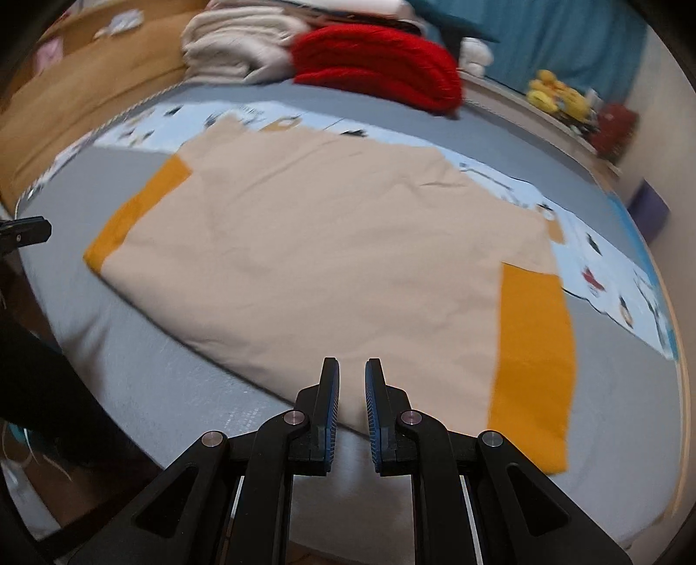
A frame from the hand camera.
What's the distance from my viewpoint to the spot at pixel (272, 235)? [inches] Estimated at 9.9 in.
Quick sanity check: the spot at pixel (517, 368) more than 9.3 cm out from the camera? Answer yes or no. Yes.
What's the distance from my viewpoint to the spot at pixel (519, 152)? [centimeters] Roughly 65.7 cm from the viewpoint.
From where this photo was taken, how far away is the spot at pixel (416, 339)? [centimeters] Depth: 22.2 cm.
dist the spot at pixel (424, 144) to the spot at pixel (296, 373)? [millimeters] Just about 569 mm.
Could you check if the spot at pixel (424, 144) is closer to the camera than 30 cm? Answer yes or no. No.
